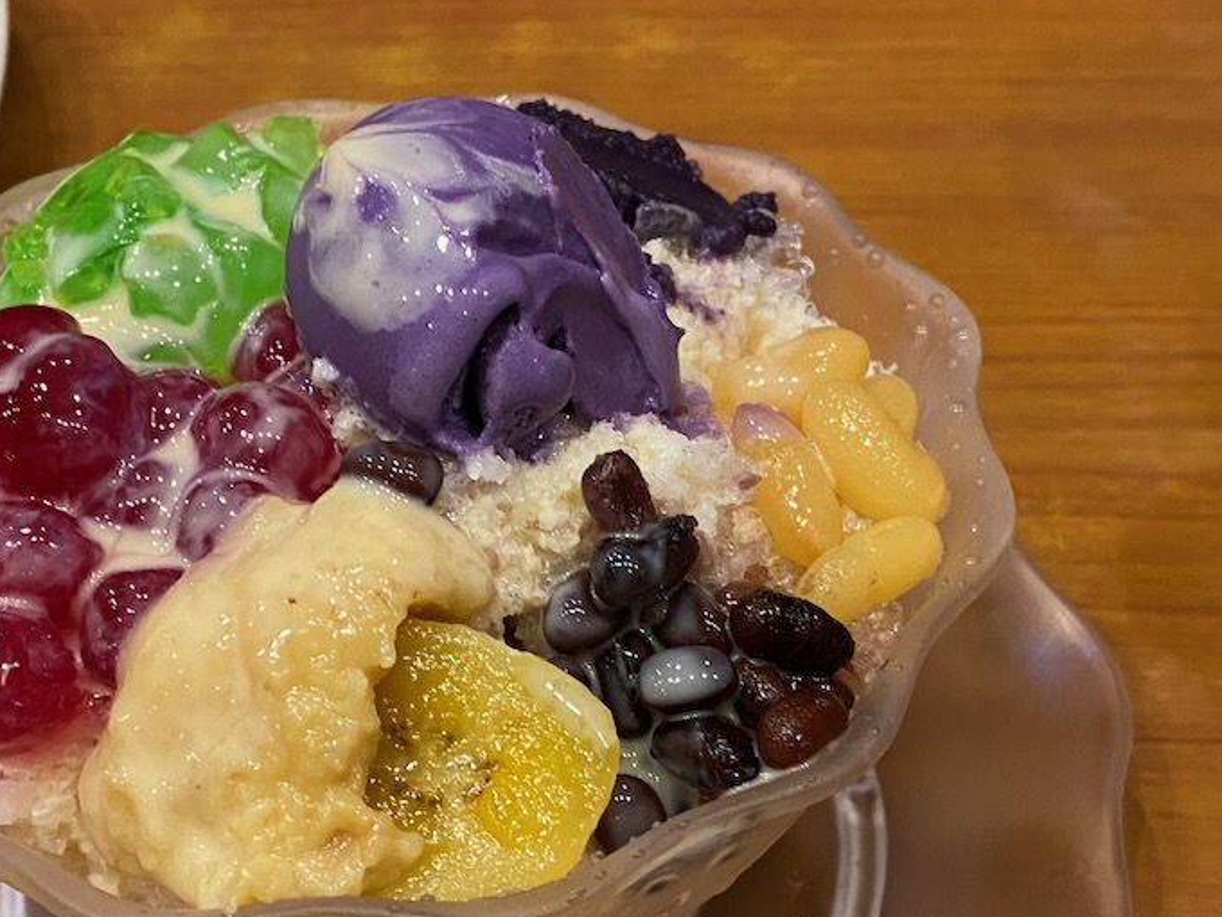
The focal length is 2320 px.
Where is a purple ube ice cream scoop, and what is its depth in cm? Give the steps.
Pixel: (477, 281)
Edge pixels: (309, 171), (676, 410)
Size in the image = √((676 - 309)² + (410 - 171)²) = 438 px
True size ≈ 4.8 cm
Distance from the camera = focal length · true size / size in the image = 2320 · 4.8 / 438 = 25.4 cm
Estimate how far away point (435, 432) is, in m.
0.259
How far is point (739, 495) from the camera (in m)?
0.257
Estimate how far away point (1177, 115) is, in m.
0.368
